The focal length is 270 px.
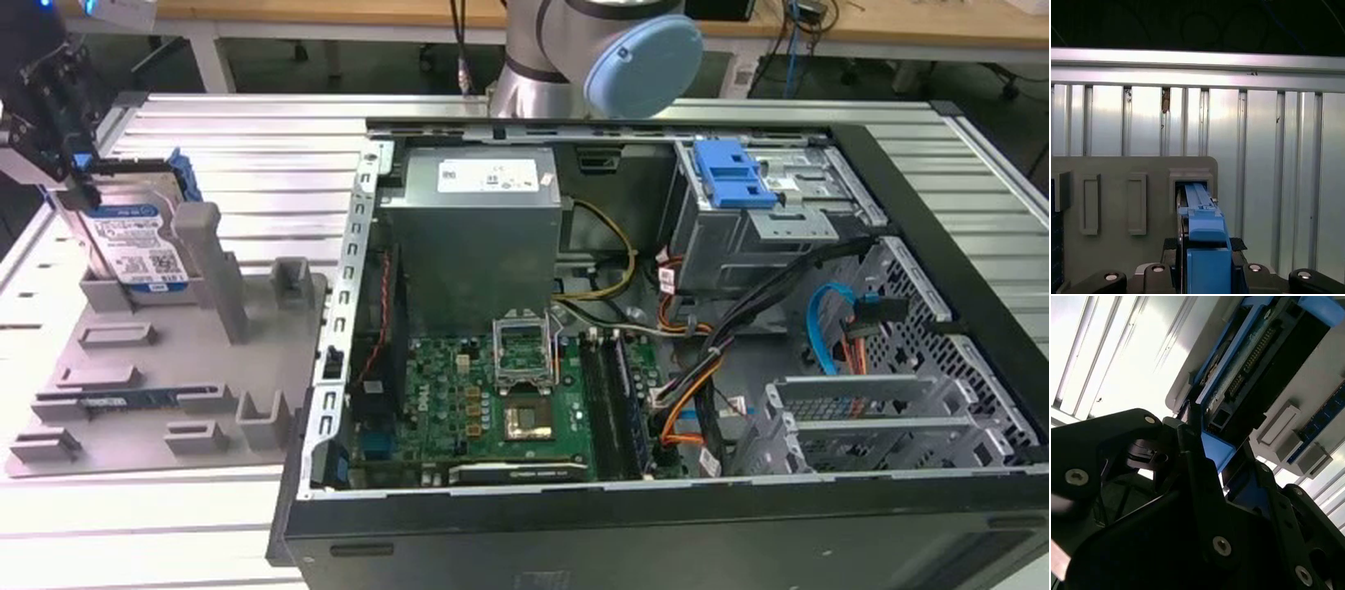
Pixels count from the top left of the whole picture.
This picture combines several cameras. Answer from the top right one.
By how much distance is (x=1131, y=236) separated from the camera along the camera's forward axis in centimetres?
27.1

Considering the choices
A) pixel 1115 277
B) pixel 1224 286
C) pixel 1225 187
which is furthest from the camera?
pixel 1225 187

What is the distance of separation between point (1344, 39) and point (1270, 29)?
0.32 meters

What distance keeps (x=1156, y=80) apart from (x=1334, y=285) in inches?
9.13

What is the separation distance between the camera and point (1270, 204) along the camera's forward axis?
291 mm

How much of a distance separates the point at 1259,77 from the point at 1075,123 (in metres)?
0.20

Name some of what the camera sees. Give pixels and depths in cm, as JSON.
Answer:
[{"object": "disk", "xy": [1200, 202], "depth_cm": 17.3}, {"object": "holder", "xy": [1114, 263], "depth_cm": 27.1}]

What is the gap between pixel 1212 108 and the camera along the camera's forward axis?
0.933ft

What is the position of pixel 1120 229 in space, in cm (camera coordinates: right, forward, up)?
(-7.8, 27.0, -8.2)

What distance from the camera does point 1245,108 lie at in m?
0.29

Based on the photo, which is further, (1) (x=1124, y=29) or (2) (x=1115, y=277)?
(1) (x=1124, y=29)

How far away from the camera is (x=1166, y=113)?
285 mm

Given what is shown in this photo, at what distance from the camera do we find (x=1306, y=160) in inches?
11.53

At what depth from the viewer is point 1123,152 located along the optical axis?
28.1cm

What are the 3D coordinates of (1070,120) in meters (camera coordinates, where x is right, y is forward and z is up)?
(-0.132, 0.275, 0.027)

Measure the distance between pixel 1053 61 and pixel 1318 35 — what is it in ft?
3.81

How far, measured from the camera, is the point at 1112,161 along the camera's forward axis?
268mm

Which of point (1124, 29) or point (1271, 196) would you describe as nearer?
point (1271, 196)
